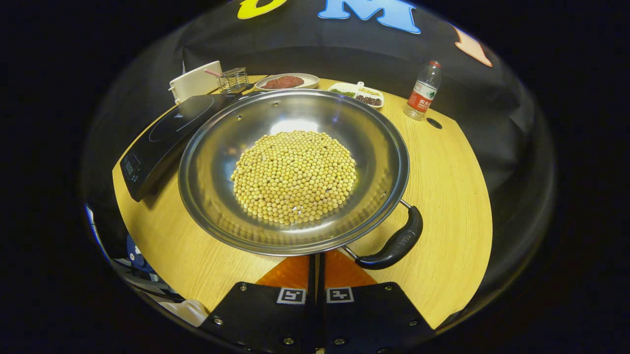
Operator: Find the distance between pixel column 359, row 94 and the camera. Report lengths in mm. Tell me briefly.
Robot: 384 mm.
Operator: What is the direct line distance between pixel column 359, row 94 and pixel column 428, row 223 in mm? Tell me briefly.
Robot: It's about 412 mm.
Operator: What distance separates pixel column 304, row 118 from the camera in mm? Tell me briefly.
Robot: 233 mm, roughly.
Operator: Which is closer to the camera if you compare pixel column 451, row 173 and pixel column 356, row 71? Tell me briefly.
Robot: Should be pixel column 451, row 173.
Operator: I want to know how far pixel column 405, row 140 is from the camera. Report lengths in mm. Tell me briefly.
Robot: Roughly 290 mm.
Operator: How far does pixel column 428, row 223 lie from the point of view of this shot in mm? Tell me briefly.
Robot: I'd say 179 mm.
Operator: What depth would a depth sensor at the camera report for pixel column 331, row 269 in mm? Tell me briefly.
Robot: Somewhere near 93 mm.
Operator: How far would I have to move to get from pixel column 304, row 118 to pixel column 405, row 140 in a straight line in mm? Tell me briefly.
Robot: Looks like 217 mm.
